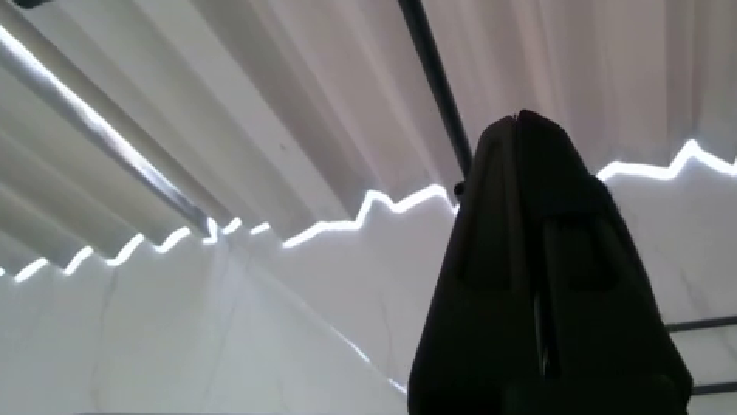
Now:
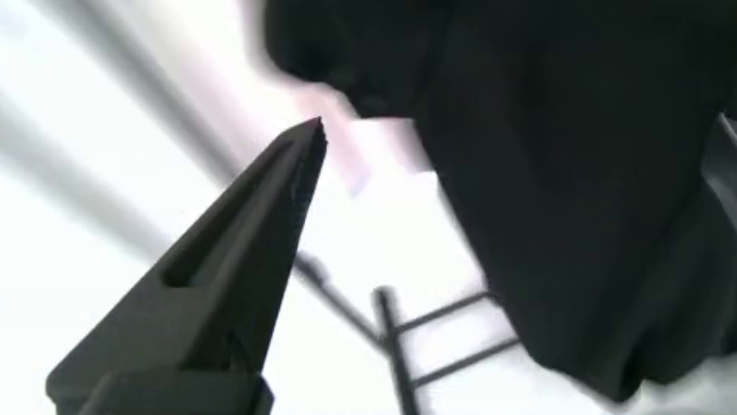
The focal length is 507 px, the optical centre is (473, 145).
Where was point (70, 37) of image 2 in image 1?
out of view
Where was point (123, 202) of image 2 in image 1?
[333, 148]
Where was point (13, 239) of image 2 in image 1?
[247, 159]
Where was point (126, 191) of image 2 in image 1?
[338, 139]
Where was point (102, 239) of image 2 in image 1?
[309, 176]
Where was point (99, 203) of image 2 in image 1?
[315, 145]
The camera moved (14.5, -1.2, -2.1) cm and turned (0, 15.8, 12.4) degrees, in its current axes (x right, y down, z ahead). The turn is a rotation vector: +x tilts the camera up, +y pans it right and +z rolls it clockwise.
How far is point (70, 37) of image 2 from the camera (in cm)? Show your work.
In image 1: out of view, so can't triangulate
Estimated depth ≈ 96.7 cm
